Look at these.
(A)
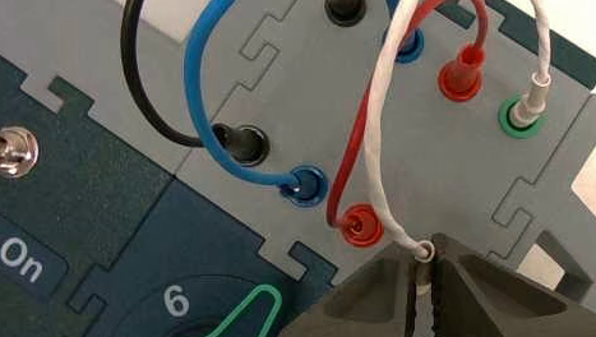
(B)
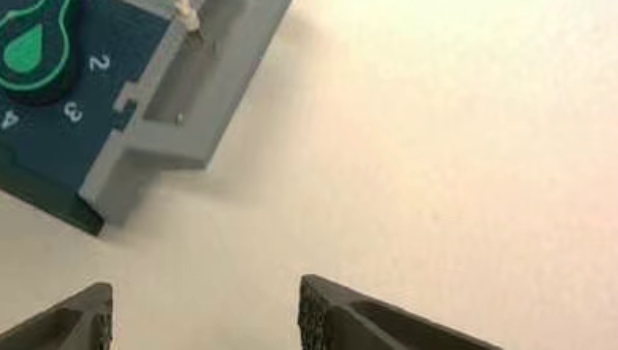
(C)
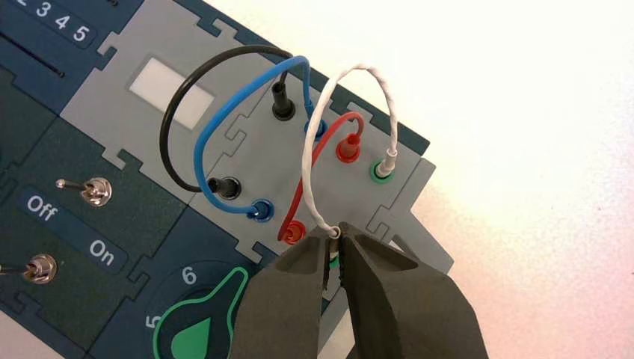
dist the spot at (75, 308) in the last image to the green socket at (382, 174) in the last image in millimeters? 191 millimeters
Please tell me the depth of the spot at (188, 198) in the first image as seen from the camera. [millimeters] 185 millimeters
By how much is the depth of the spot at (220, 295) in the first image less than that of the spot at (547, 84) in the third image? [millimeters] 98 millimeters
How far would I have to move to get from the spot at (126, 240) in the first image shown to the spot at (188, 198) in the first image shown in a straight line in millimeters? 24 millimeters
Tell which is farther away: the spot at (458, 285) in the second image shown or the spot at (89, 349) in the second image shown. the spot at (458, 285) in the second image shown
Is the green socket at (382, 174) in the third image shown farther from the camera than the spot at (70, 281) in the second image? no
